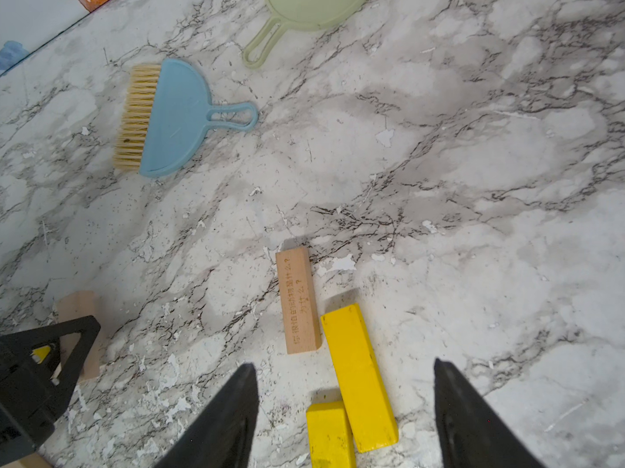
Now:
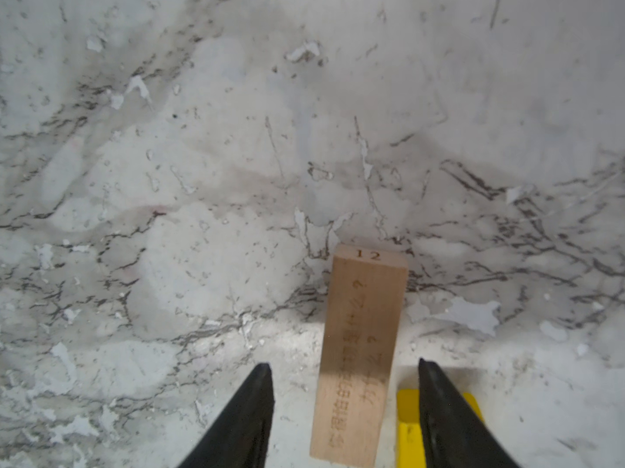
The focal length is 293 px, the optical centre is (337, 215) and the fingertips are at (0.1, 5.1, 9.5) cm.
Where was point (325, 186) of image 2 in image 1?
[272, 233]
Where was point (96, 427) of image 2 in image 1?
[189, 401]
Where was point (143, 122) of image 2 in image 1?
[203, 236]
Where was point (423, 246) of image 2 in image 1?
[314, 242]
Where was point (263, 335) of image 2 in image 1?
[261, 310]
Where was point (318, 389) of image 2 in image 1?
[282, 315]
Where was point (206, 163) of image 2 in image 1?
[227, 242]
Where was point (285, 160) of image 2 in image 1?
[255, 229]
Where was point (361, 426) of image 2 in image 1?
[305, 326]
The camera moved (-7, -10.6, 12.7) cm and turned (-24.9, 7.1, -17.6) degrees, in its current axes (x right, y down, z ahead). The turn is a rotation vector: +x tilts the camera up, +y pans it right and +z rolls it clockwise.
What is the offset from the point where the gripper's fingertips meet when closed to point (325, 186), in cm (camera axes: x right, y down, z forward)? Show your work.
Match in image 1: (272, 233)
Lens distortion: small
Corrected for the turn = (272, 233) rotated by (24.9, -7.1, 17.6) degrees = (243, 70)
Shift in y = 70 - 186 = -116 px
Pixels from centre = 70 - 215 = -145 px
Depth = (focal length * move down - pixels from centre * move ahead) / shift = (293 * (-10.6) - (-145) * 12.7) / (-116) = (-3105.8 - (-1841.5)) / (-116) = -1264.3 / (-116) = 10.9 cm
Right of the camera = (x - centre x) * depth / focal length = (325 - 337) * 10.9 / 293 = -0.4 cm
Down from the camera = (y - centre y) * depth / focal length = (186 - 215) * 10.9 / 293 = -1.1 cm
From the fingertips = (right, down, depth) - fingertips = (-0.4, -1.1, 10.9) - (0.1, 5.1, 9.5) = (-0.5, -6.2, 1.4) cm
Would closing now pinch that exact spot? no
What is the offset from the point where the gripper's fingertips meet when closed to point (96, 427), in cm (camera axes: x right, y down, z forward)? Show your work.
Match in image 1: (189, 401)
Lens distortion: small
Corrected for the turn = (189, 401) rotated by (24.9, -7.1, 17.6) degrees = (134, 210)
Shift in y = 210 - 427 = -217 px
Pixels from centre = 210 - 215 = -5 px
Depth = (focal length * move down - pixels from centre * move ahead) / shift = (293 * (-10.6) - (-5) * 12.7) / (-217) = (-3105.8 - (-63.5)) / (-217) = -3042.3 / (-217) = 14.0 cm
Right of the camera ≈ -11.5 cm
Down from the camera ≈ 9.4 cm
From the fingertips = (right, down, depth) - fingertips = (-11.5, 9.4, 14.0) - (0.1, 5.1, 9.5) = (-11.6, 4.3, 4.5) cm
Would closing now pinch that exact spot? no
